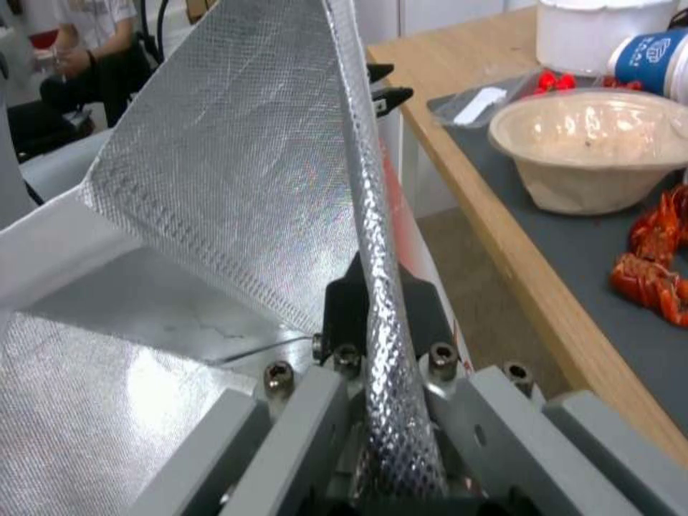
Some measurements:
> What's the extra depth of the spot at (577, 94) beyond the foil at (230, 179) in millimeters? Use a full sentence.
Relative to the camera, the spot at (577, 94) is deeper than the foil at (230, 179) by 219mm.
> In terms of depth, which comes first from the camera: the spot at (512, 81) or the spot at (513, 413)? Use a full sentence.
Measured from the camera, the closer of the spot at (512, 81) and the spot at (513, 413) is the spot at (513, 413).
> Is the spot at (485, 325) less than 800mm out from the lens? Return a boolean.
false
